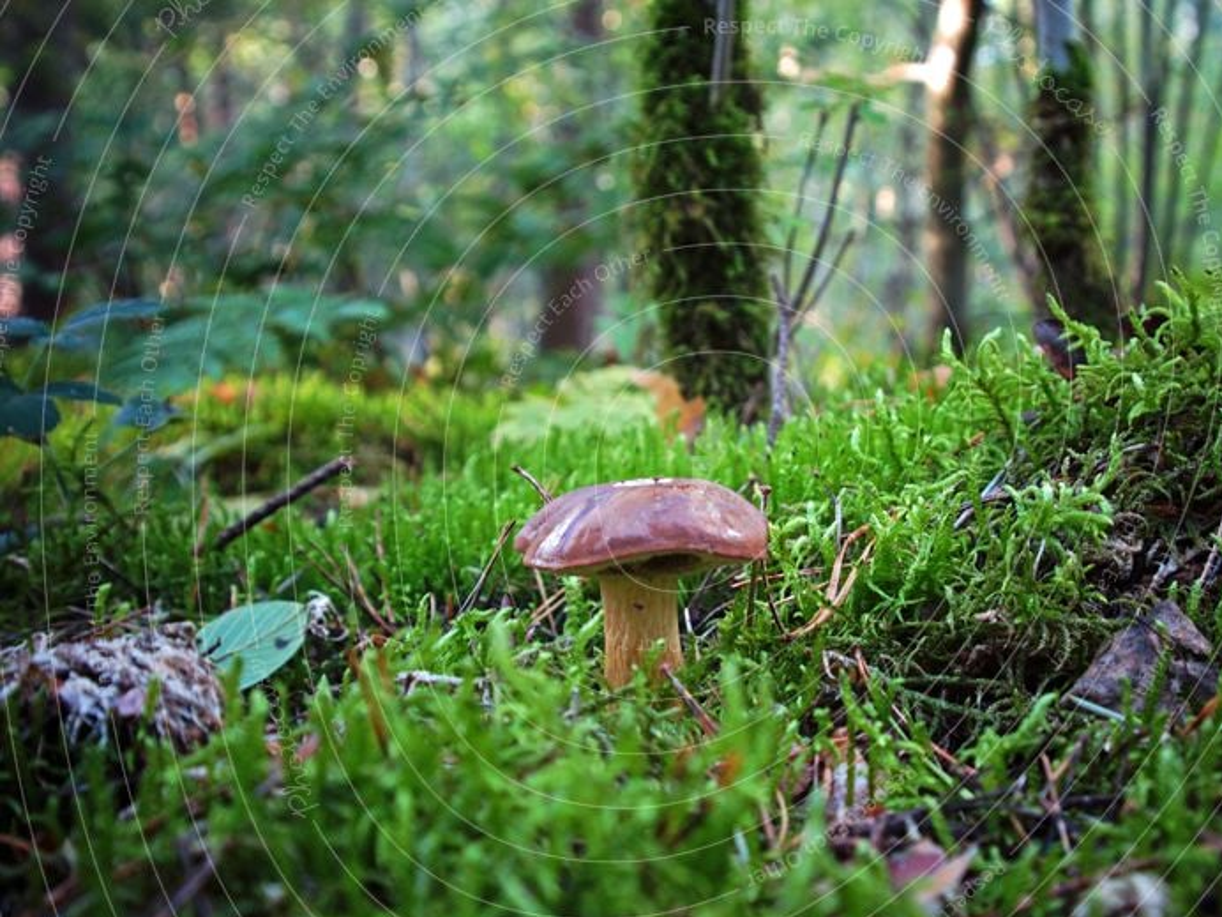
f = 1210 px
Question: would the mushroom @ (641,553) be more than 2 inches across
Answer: Yep

